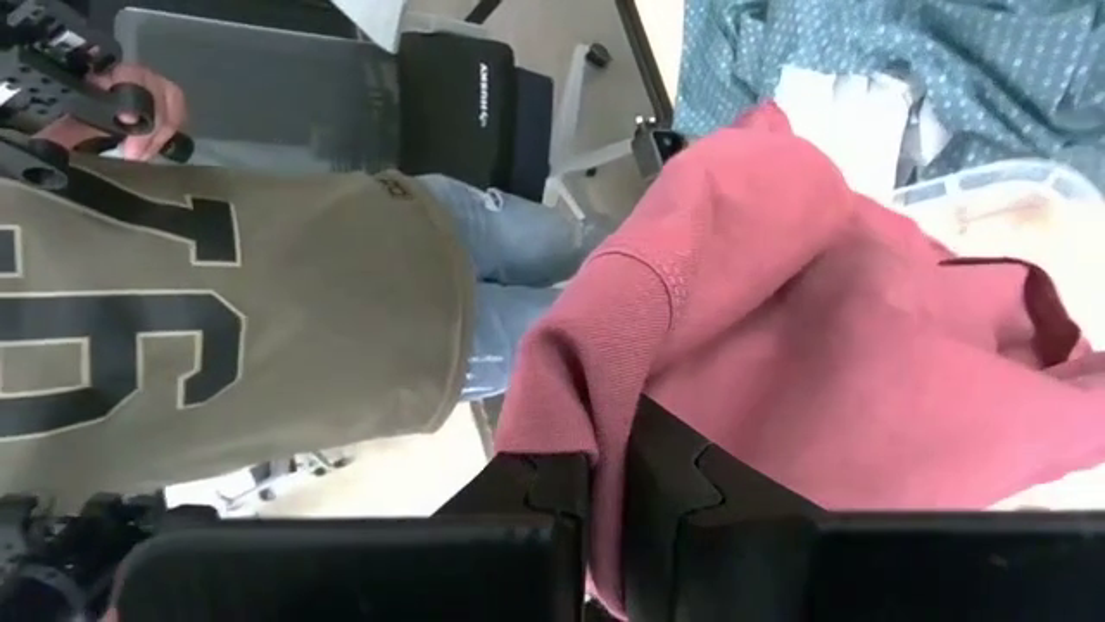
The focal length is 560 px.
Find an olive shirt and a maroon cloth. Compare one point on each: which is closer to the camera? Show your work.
Olive shirt: at (227, 296), depth: about 63.3 cm
Maroon cloth: at (608, 406), depth: about 8.4 cm
Depths: 8.4 < 63.3
Closer to the camera: maroon cloth
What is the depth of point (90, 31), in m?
0.43
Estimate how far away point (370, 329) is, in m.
0.76
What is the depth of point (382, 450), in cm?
311.7
